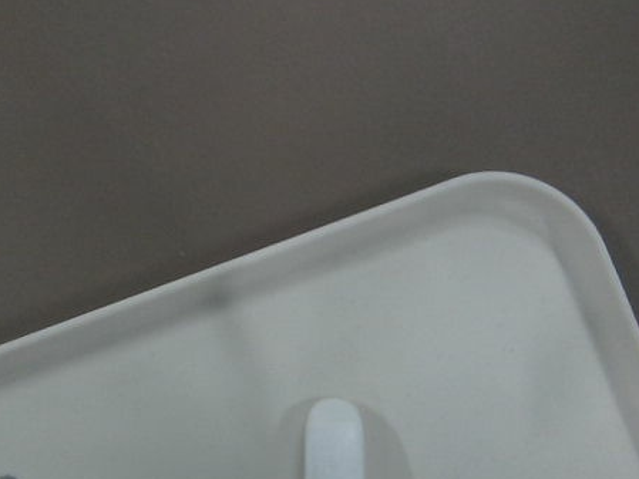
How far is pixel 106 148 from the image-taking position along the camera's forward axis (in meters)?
0.212

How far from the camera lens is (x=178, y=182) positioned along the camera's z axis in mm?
211

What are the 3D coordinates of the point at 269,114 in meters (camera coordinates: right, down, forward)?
(-0.016, -0.040, 0.215)

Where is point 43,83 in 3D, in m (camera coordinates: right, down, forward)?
(-0.090, -0.051, 0.214)

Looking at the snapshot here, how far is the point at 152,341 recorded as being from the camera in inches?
8.02

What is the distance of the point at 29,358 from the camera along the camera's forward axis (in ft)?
0.649

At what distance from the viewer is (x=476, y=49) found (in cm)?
22.0

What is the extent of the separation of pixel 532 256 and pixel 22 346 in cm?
15.9

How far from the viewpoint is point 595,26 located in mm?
222

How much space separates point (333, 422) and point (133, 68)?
0.130 metres

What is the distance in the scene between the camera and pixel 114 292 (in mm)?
207

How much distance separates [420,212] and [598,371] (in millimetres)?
73

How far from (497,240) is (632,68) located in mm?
72

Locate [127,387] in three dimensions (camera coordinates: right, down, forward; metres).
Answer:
(-0.060, 0.046, 0.202)

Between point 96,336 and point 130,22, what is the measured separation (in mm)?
103

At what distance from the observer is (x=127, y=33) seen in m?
0.217

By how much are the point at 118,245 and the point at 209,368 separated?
0.049 meters

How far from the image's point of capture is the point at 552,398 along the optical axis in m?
0.205
